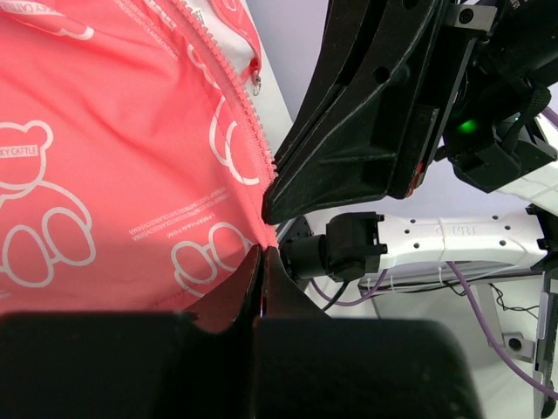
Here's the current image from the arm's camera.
Give me the range from the camera to pixel (x=370, y=200). Answer in cm. Tell me briefly.
Answer: Estimated at 17.7 cm.
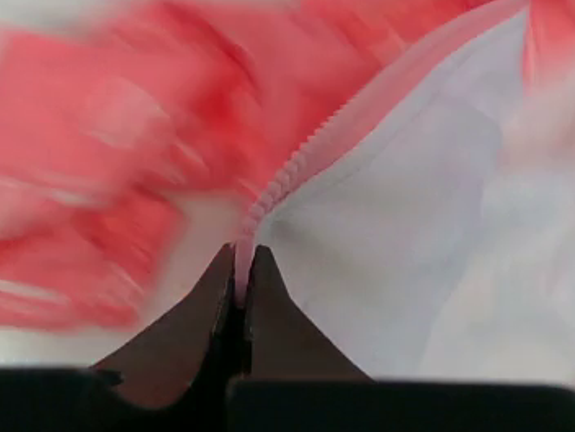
Give me the range from the camera to pixel (x=446, y=297). Answer in cm. Tell me briefly.
Answer: Estimated at 40.8 cm.
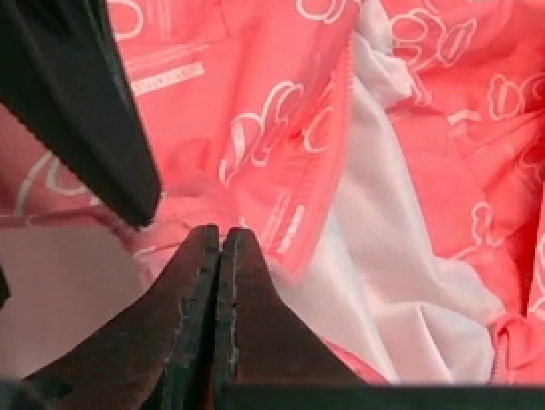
Give me the range from the camera to pixel (x=42, y=307). Answer in cm. Tell me briefly.
Answer: Estimated at 32.3 cm.
